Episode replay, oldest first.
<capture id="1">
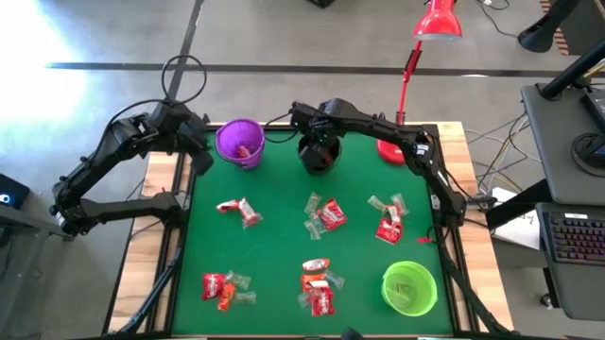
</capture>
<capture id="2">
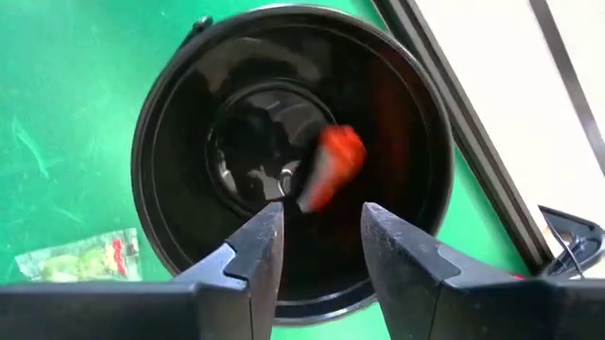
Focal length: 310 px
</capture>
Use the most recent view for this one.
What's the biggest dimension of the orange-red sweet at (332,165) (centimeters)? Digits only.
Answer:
6.7
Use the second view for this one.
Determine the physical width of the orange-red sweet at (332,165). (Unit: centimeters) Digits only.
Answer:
3.3
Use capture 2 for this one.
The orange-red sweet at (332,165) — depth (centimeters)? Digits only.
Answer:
22.5
